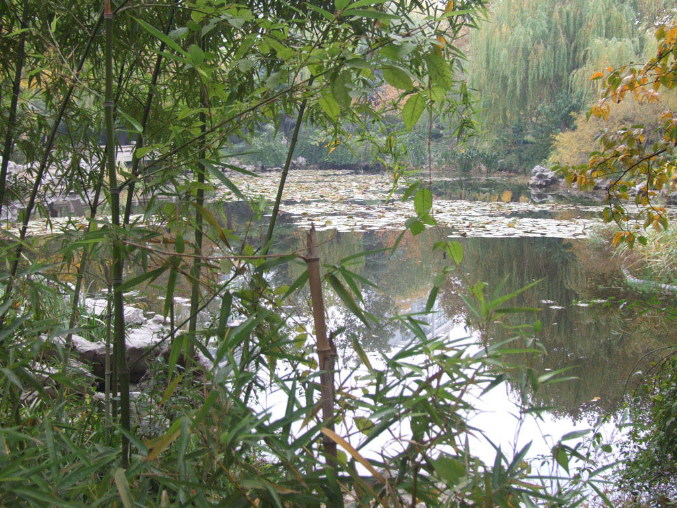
<question>Which of the two, the rock at [103, 308] or the bamboo stalk at [198, 224], is further from the camera?
a) the rock b) the bamboo stalk</question>
<answer>a</answer>
<question>Which has the lower depth value, point [570, 393] or the green leaf at [161, 36]?
a) the green leaf at [161, 36] b) point [570, 393]</question>
<answer>a</answer>
<question>The dried bamboo pole: less than 2 m from camera?
a) No b) Yes</question>
<answer>b</answer>
<question>How far into the scene is point [491, 309], counting from the camera?
a) 0.72 m b) 1.35 m</question>
<answer>b</answer>
<question>Estimate the distance from the camera to point [327, 393].
a) 0.32 m b) 1.32 m c) 0.65 m d) 2.67 m</question>
<answer>b</answer>
